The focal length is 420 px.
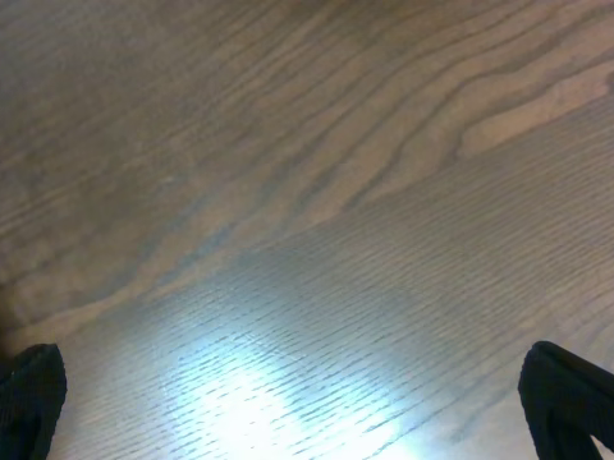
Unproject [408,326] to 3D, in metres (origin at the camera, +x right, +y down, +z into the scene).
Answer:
(0.067, 0.064, 0.277)

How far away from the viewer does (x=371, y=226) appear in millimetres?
268

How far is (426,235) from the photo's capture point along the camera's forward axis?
270 mm

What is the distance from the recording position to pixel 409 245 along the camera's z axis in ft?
0.89

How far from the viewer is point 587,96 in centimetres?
26.0

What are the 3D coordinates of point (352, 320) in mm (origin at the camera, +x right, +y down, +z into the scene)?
(30, 60, 276)

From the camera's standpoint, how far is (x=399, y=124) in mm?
260

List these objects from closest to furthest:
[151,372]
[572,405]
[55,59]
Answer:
[572,405], [55,59], [151,372]

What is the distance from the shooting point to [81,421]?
0.28m

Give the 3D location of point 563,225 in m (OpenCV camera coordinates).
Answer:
(0.166, -0.003, 0.271)

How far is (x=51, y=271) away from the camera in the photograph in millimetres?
266

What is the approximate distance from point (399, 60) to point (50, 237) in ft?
0.81

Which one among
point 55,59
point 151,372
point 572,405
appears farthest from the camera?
point 151,372

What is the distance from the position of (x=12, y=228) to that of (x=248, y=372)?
0.593 feet

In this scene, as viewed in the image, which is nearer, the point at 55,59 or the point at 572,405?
the point at 572,405

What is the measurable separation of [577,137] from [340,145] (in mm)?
150

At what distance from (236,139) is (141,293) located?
0.386ft

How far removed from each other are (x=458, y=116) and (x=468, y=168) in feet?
0.11

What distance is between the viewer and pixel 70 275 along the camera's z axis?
0.27m

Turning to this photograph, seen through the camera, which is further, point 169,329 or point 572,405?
point 169,329

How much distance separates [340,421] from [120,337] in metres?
0.16

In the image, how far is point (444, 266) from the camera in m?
0.27
